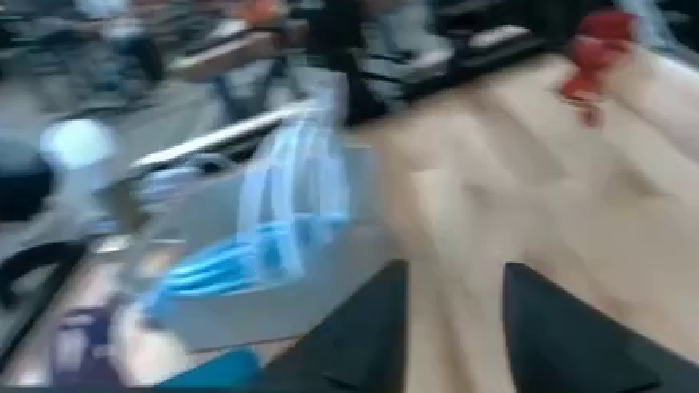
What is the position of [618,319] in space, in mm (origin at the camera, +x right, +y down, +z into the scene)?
(161, 74, 290)

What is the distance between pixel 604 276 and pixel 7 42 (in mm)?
5352

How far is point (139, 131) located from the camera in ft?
14.11

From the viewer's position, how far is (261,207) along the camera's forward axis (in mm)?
339

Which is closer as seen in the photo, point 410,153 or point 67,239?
point 410,153

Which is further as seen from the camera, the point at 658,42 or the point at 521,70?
the point at 521,70

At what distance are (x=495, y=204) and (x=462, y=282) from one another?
0.10m

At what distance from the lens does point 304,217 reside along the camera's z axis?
351mm

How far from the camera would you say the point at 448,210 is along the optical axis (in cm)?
46.0

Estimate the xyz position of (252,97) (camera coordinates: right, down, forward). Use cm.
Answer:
(-34.5, -35.9, 194.0)

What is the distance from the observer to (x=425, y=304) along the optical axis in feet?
1.21

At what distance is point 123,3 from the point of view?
4577 millimetres

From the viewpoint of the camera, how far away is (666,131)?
0.43 metres

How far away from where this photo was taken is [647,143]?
426 millimetres

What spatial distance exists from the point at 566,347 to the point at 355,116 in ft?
2.16

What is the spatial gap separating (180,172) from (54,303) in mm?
207

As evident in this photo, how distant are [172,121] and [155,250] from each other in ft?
12.96

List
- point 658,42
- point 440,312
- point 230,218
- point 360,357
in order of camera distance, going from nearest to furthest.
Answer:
point 360,357 < point 440,312 < point 230,218 < point 658,42

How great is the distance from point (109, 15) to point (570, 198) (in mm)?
4966

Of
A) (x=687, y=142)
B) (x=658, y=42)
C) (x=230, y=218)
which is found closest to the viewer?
(x=687, y=142)

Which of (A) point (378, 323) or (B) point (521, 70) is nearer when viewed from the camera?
(A) point (378, 323)

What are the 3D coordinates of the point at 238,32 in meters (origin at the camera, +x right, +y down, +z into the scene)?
(-0.374, -0.562, 1.835)

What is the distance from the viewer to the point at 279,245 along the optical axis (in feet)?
1.14
